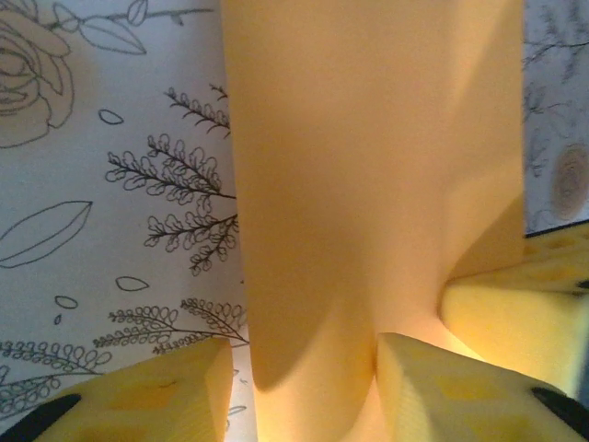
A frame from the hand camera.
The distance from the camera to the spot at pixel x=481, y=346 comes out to 4.1 in.
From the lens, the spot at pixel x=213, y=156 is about 3.4 in away.
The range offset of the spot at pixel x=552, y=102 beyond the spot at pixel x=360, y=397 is 2.1 in.
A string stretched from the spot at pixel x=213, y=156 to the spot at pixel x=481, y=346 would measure 3.7 in.
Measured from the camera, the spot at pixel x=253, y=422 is 4.1 in away.
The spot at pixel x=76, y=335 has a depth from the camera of 3.1 in.
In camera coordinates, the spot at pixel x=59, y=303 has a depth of 3.0 in.
